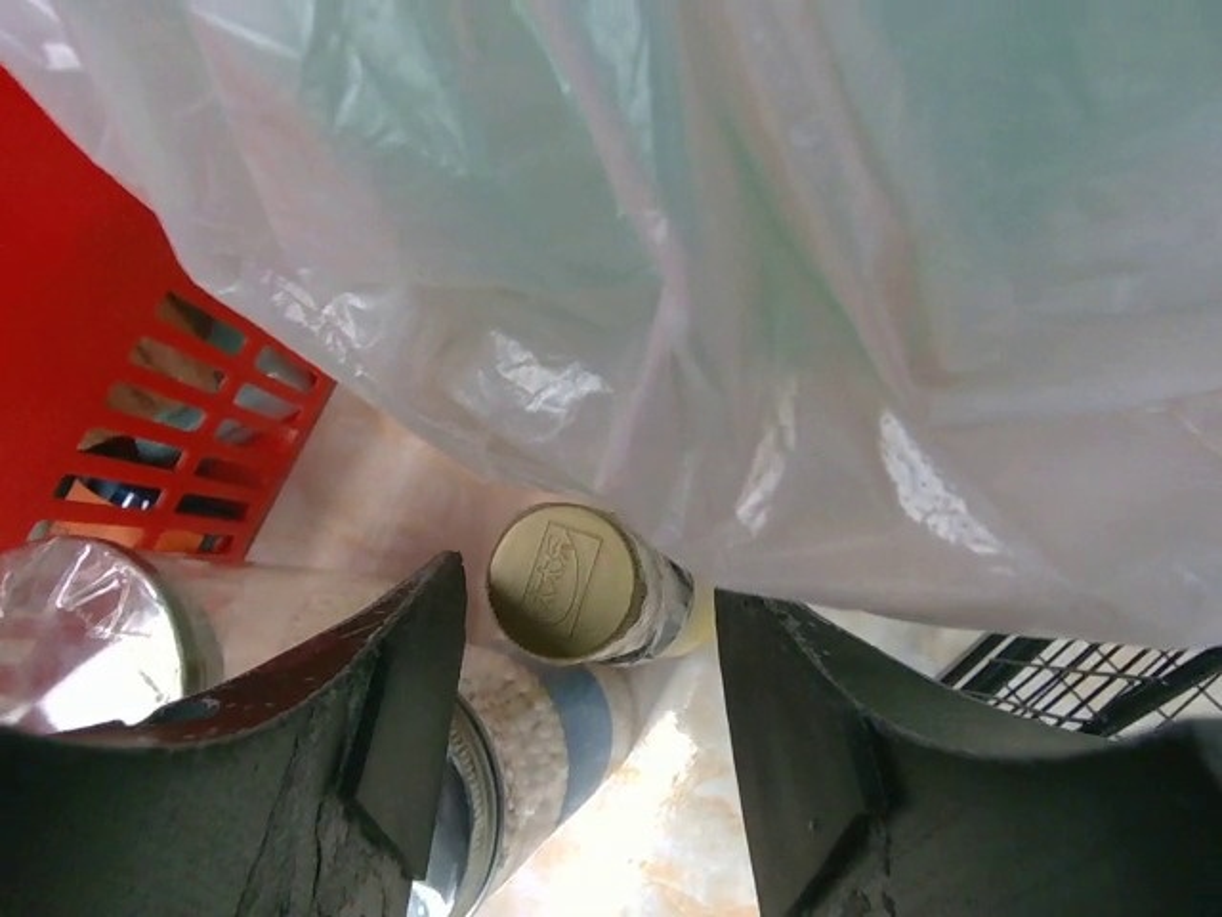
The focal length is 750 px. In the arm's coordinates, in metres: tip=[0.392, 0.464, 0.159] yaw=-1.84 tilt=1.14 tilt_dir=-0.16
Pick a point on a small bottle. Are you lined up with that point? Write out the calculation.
Small bottle: pixel (579, 591)
Spot straight below the gripper: (592, 566)
Gap right in the image ~ 0.001 m
Gap up in the image ~ -0.006 m
Image right, in the arm's axes = (cos(yaw), sin(yaw)) = (cos(-1.84), sin(-1.84)) = (-0.266, -0.964)
Image up, in the arm's axes = (-sin(yaw), cos(yaw)) = (0.964, -0.266)
Move = gap right * image right + gap up * image up = 0.001 * (-0.266, -0.964) + (-0.006) * (0.964, -0.266) = (-0.006, 0.001) m
Goal = tip + move = (0.392, 0.464) + (-0.006, 0.001) = (0.386, 0.465) m
Distance to move = sqrt((-0.006)**2 + 0.001**2) = 0.006 m
Lined up (within 0.02 m)? 0.006 < 0.02, so yes
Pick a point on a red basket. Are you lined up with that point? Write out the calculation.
Red basket: pixel (159, 419)
Spot straight below the gripper: (592, 566)
Gap right in the image ~ -0.156 m
Gap up in the image ~ 0.054 m
Image right, in the arm's axes = (cos(yaw), sin(yaw)) = (cos(-1.84), sin(-1.84)) = (-0.266, -0.964)
Image up, in the arm's axes = (-sin(yaw), cos(yaw)) = (0.964, -0.266)
Move = gap right * image right + gap up * image up = -0.156 * (-0.266, -0.964) + 0.054 * (0.964, -0.266) = (0.094, 0.136) m
Goal = tip + move = (0.392, 0.464) + (0.094, 0.136) = (0.486, 0.600) m
Distance to move = sqrt(0.094**2 + 0.136**2) = 0.165 m
Lined up (within 0.02 m)? 0.165 >= 0.02, so no
